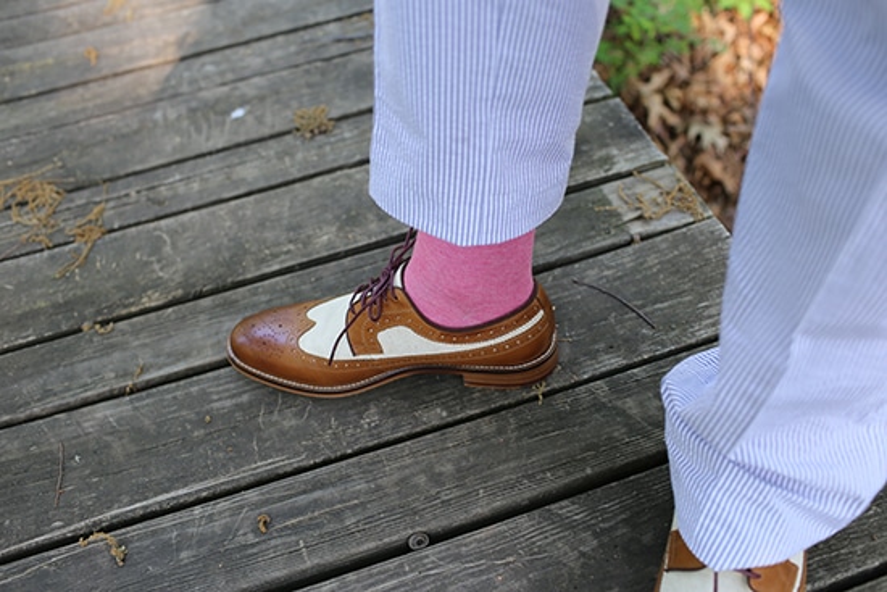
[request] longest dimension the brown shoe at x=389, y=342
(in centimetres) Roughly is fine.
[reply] ~29 centimeters
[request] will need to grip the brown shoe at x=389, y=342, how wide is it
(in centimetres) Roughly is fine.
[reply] ~12 centimeters
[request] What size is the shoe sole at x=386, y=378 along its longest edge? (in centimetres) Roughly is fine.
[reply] ~29 centimeters
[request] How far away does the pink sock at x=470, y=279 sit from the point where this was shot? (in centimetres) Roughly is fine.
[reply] ~110 centimeters
